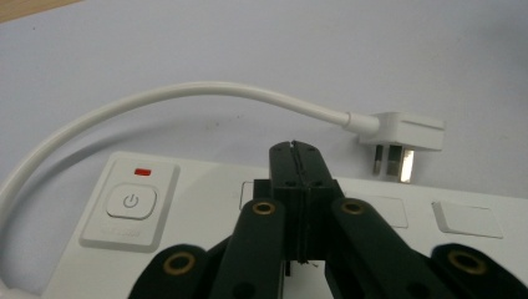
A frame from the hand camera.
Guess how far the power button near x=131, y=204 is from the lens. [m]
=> 0.107 meters.
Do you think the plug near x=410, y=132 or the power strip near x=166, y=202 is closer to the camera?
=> The power strip.
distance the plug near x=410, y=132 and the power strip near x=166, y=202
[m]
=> 0.121 meters.
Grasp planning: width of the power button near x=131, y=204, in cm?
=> 1.8 centimeters.
